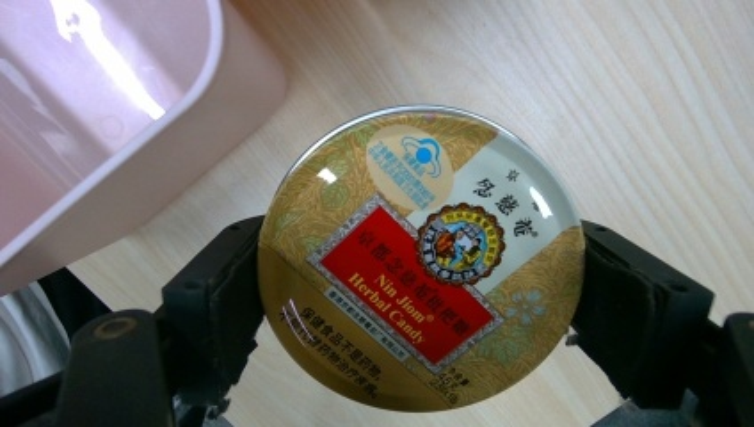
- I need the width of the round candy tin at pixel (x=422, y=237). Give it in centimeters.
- Looks like 6.1 centimeters.
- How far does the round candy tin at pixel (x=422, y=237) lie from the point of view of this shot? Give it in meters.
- I'd say 0.070 meters.
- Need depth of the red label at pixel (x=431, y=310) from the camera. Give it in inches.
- Depth: 2.9 inches.
